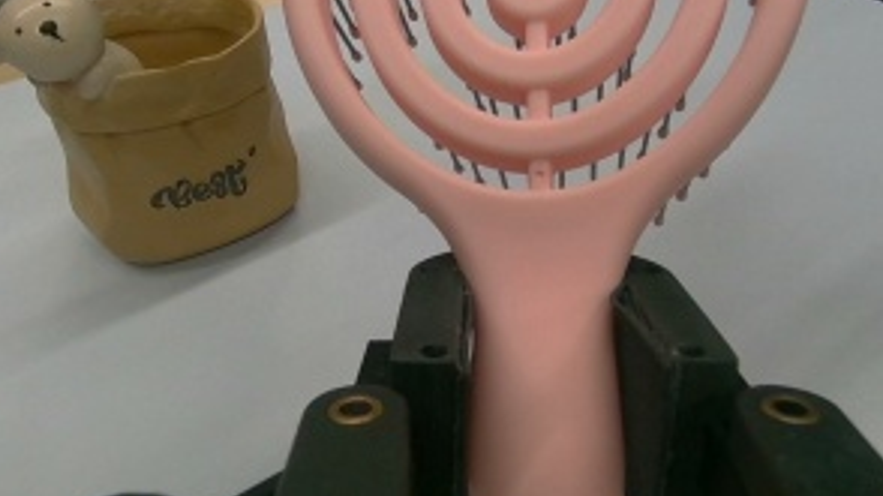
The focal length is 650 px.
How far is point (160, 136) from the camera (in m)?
0.211
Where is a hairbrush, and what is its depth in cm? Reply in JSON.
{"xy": [542, 97], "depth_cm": 8.1}
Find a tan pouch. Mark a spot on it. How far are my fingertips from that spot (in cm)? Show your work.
Where the fingertips would meet: at (524, 314), depth ≈ 11.4 cm
Tan pouch: at (184, 181), depth ≈ 22.3 cm
Ahead = object depth − fingertip depth = 22.3 − 11.4 = 10.9 cm
Right of the fingertips ≈ -10.7 cm
Down from the fingertips ≈ -3.8 cm
Distance = √(ahead² + right² + down²) = √(10.9² + (-10.7)² + (-3.8)²) = 15.7 cm
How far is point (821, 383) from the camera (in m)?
0.214
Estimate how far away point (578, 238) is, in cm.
8.0
